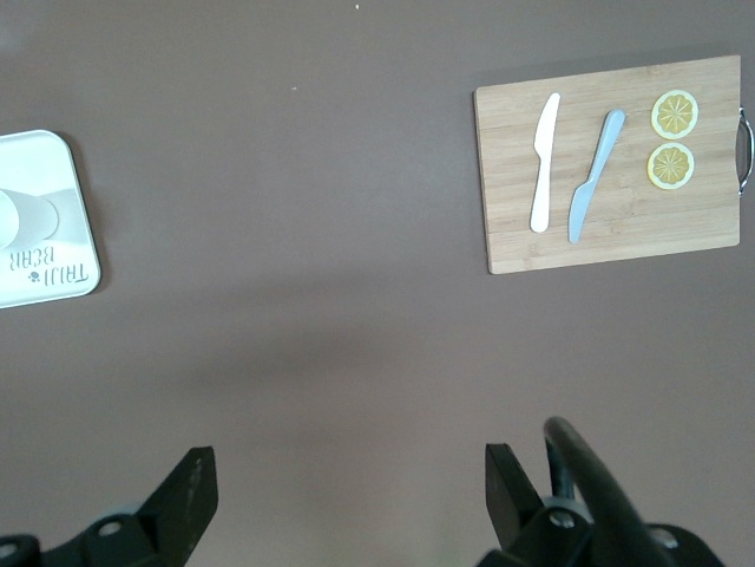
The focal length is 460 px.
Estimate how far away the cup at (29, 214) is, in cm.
57.5
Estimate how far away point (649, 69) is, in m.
0.57
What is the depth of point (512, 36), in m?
0.57
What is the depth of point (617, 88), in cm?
57.3
